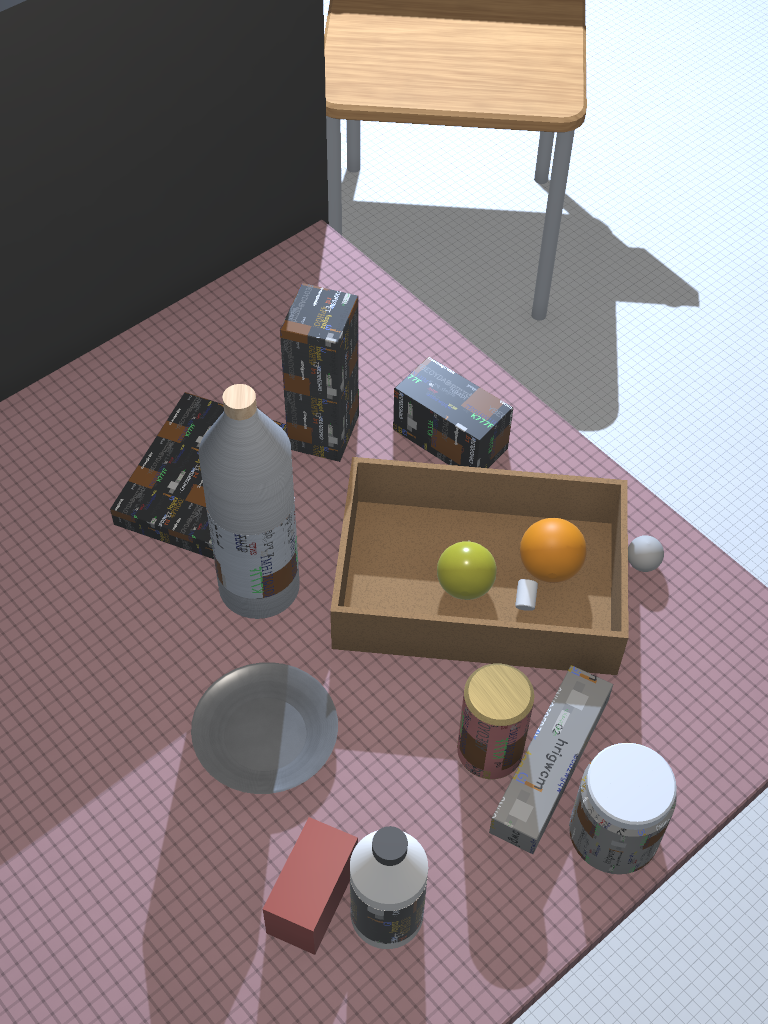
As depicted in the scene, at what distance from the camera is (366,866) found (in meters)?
1.190

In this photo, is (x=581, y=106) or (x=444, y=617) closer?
(x=444, y=617)

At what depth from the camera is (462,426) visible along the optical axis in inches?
61.21

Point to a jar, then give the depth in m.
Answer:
(623, 808), 1.245 m

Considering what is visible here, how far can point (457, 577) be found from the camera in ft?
4.794

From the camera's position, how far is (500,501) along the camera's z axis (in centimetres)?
155.5

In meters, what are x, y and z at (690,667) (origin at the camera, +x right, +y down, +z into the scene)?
(0.321, 0.163, 1.463)

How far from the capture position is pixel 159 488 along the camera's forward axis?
1.553 metres

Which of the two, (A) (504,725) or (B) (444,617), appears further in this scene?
(B) (444,617)

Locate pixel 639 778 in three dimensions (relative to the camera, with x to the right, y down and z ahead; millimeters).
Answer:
(231, 241, 1262)

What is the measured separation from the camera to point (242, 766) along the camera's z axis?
54.51 inches

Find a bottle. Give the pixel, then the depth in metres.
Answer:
(250, 507), 1.330 metres

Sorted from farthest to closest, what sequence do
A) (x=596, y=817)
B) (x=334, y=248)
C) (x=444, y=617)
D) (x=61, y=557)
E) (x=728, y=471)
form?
1. (x=728, y=471)
2. (x=334, y=248)
3. (x=61, y=557)
4. (x=444, y=617)
5. (x=596, y=817)

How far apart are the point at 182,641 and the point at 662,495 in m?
1.127

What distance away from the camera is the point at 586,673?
1416mm

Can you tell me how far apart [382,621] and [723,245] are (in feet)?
5.215

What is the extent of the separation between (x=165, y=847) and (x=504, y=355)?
55.55 inches

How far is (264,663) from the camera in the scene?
1.435m

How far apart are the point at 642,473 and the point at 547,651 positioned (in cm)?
101.1
